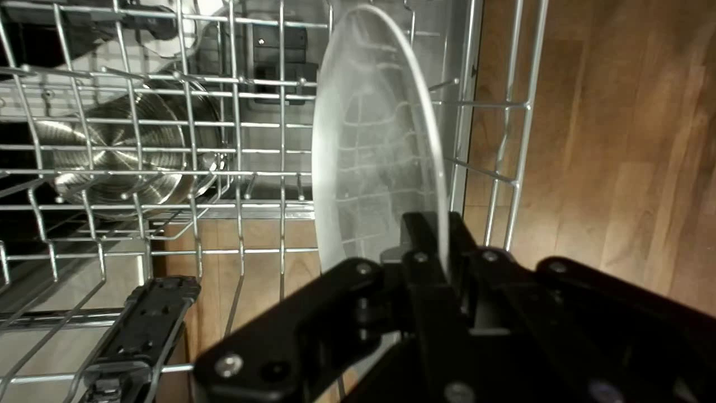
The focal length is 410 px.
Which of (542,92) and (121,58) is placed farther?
(542,92)

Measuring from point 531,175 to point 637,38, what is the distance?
1.411 ft

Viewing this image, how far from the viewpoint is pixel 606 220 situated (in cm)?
115.2

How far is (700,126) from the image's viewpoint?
112.7cm

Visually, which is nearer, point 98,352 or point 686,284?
point 98,352

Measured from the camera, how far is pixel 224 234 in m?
1.019

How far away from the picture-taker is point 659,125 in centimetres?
110.9

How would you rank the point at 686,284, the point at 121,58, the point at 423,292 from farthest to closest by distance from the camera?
the point at 686,284, the point at 121,58, the point at 423,292

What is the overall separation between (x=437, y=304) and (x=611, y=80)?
47.35 inches

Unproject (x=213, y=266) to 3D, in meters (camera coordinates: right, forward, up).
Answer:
(-0.374, 1.043, -0.162)

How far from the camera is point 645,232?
1179 mm

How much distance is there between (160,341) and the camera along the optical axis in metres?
0.310

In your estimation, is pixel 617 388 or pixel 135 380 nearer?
pixel 617 388

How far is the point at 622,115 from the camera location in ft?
3.570

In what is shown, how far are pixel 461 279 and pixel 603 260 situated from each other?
1243 millimetres

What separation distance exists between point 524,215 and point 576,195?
0.156 meters

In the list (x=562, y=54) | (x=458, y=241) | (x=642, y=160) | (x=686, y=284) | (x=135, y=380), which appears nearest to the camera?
(x=458, y=241)

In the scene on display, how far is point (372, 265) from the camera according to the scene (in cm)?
12.2

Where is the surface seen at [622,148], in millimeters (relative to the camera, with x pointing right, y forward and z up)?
(709, 1109, 147)

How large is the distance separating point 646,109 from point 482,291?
124.4 centimetres

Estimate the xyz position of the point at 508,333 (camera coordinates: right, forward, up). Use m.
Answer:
(0.035, 0.097, -0.031)

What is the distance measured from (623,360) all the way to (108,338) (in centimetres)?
33.2

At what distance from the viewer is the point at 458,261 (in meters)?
0.142
